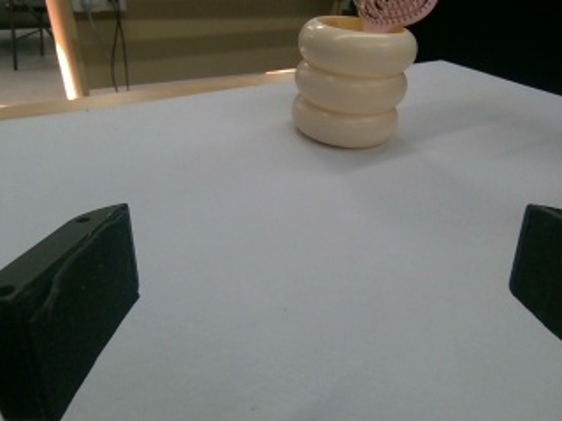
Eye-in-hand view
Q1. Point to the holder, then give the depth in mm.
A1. (355, 81), 316 mm

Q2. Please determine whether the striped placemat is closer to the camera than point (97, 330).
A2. not in this picture

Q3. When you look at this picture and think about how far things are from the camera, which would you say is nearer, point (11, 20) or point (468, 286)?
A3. point (468, 286)

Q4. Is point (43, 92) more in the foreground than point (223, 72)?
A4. nope

